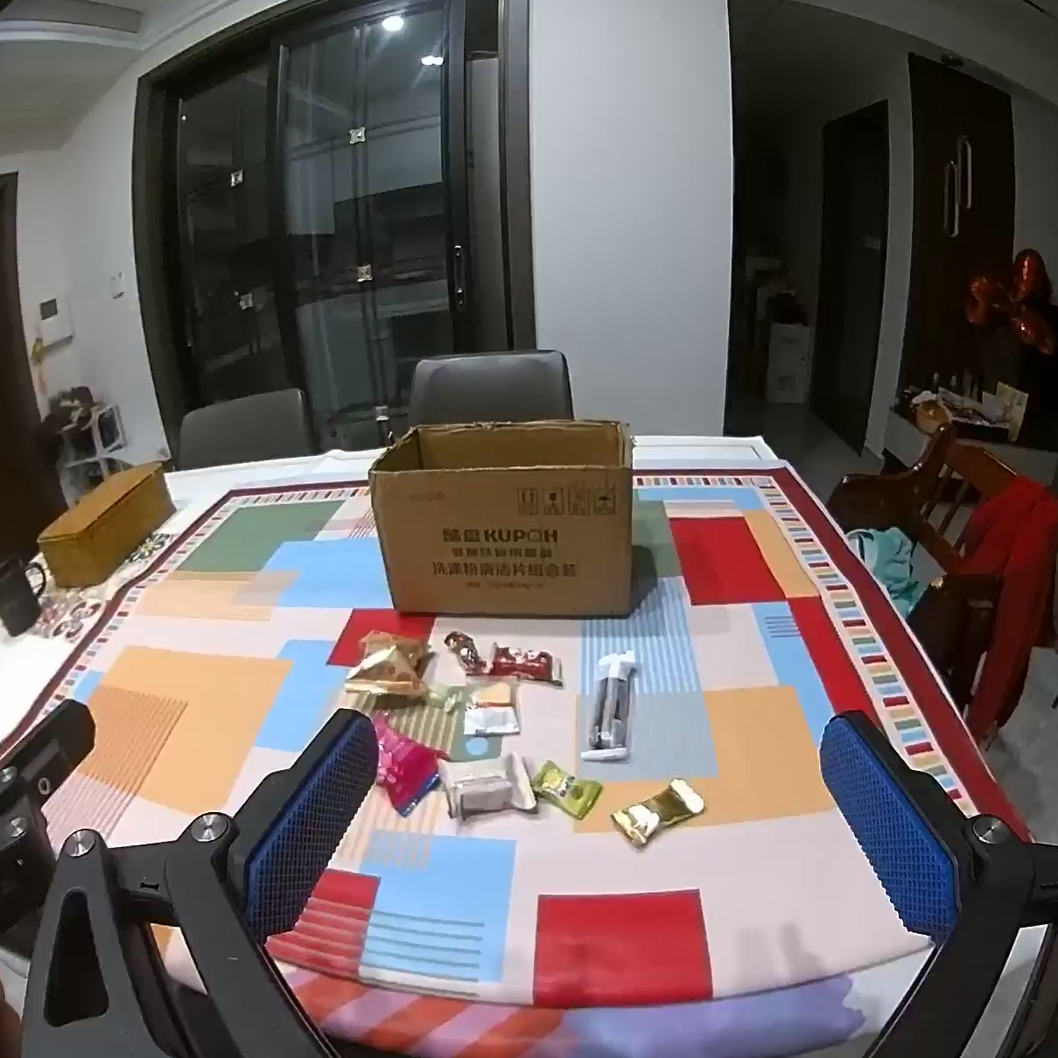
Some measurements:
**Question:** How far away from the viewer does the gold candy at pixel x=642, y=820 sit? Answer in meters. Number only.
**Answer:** 0.313

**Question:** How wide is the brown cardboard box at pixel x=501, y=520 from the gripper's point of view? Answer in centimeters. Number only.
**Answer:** 22.4

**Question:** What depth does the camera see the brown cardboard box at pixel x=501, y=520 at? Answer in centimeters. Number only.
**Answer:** 44.7

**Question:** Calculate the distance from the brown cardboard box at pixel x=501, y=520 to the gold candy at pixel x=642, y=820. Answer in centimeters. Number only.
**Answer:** 26.2

